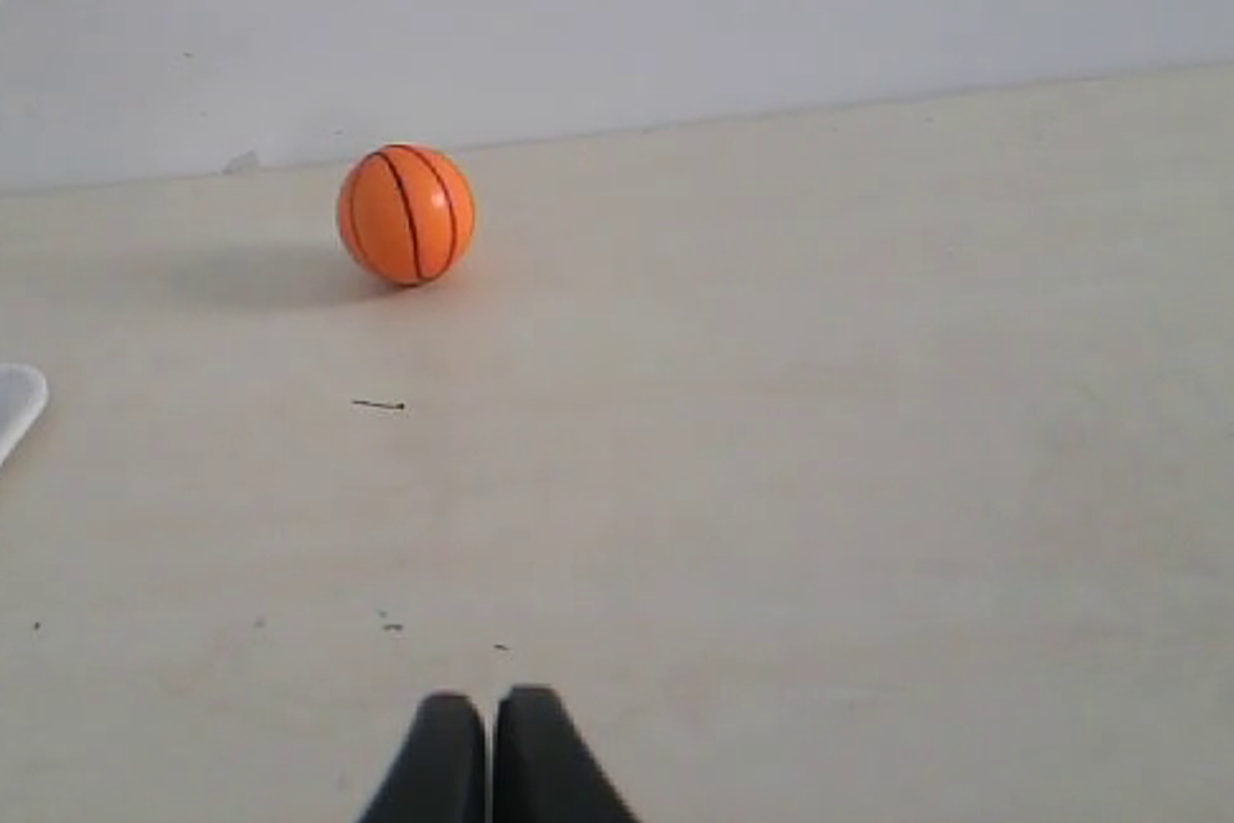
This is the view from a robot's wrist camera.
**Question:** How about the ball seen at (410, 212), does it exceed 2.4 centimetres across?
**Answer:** Yes.

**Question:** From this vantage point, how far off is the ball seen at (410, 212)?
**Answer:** About 20 inches.

